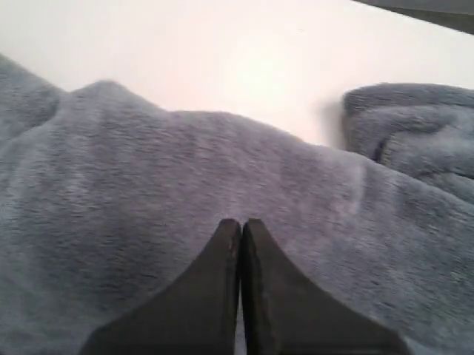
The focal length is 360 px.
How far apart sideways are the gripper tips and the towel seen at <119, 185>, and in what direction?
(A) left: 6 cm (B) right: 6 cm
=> A
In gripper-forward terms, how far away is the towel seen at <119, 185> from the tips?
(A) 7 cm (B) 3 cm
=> A
